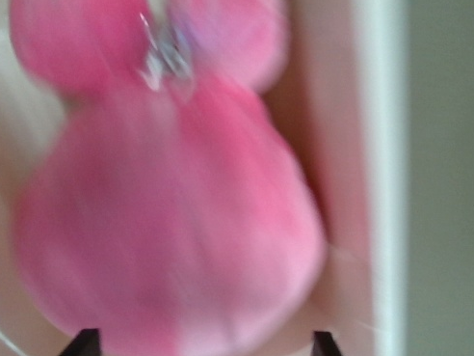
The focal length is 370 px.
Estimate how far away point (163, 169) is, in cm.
19.5
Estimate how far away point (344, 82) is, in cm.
27.3
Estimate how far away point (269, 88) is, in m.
0.27
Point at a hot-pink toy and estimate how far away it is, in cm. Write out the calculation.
Position in the image: (168, 232)
Edges: (36, 171), (299, 167)
Size in pixels = sqrt((299 - 36)^2 + (171 - 167)^2) = 263 px
Actual size: about 15.2 cm
Distance from the camera = focal length * actual size / size in pixels = 370 * 15.2 / 263 = 21.4 cm
